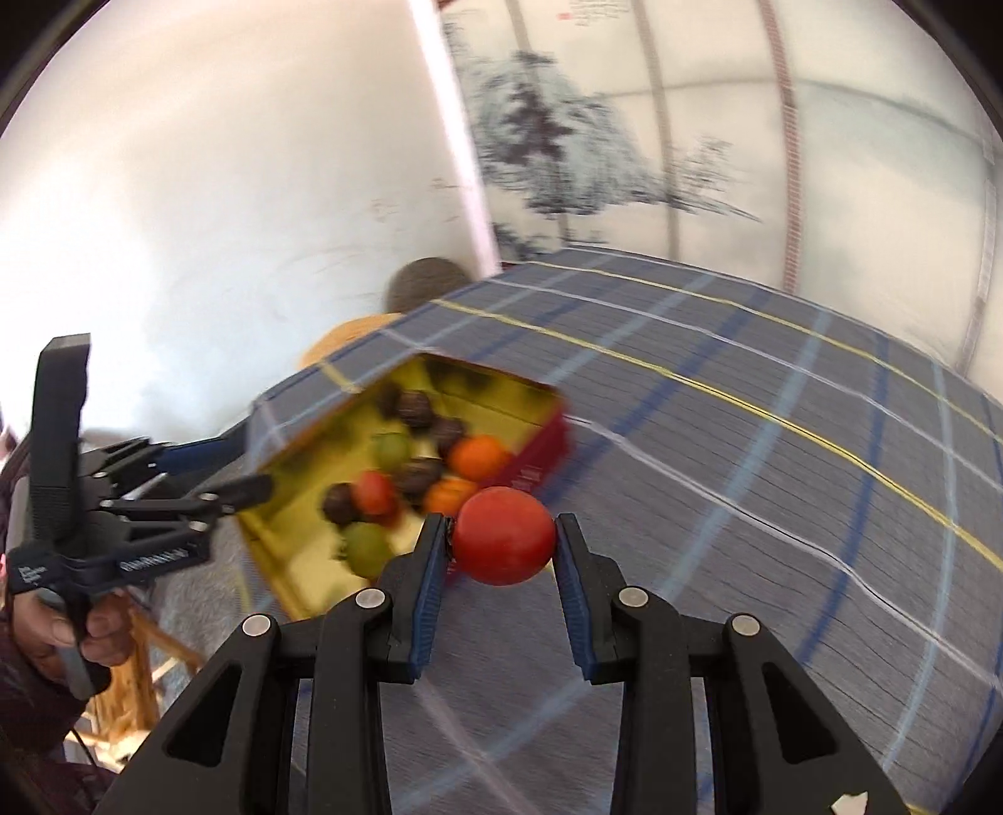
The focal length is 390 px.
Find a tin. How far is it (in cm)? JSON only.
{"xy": [536, 467], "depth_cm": 25.7}
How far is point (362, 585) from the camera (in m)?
0.236
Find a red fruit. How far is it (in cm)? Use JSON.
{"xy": [505, 543], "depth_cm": 10.1}
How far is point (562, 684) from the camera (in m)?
0.164
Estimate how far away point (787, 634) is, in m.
0.146
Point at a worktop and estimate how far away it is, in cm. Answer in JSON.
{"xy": [784, 471], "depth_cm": 23.1}
